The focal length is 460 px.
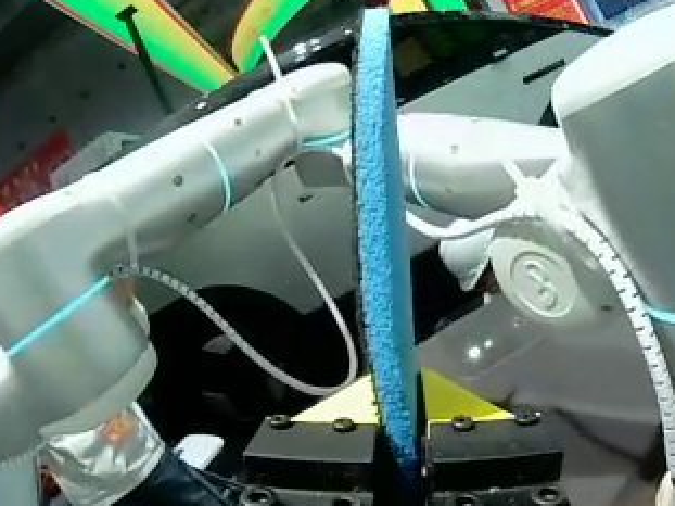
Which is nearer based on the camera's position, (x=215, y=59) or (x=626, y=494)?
(x=626, y=494)

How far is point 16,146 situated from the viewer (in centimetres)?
619.5

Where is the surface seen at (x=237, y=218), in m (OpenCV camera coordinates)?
(-0.574, -0.191, 2.595)

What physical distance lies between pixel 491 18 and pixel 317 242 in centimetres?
172.3

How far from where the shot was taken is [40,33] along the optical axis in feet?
17.95

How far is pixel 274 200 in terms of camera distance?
255.4 centimetres

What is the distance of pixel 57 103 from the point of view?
6.23 meters

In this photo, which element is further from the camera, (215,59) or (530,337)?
(215,59)

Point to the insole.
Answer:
[376, 250]

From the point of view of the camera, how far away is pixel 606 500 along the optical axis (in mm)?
382

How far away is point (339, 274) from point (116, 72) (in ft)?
19.09

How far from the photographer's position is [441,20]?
246.5cm

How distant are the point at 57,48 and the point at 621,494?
8.31m

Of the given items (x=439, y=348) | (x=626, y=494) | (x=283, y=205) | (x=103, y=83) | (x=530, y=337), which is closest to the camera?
(x=626, y=494)

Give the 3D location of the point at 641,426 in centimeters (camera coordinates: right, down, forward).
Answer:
(35.1, 22.1, 43.6)

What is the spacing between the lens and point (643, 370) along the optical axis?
20.15 inches

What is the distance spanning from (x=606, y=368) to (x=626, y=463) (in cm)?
18.9

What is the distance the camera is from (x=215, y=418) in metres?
2.73
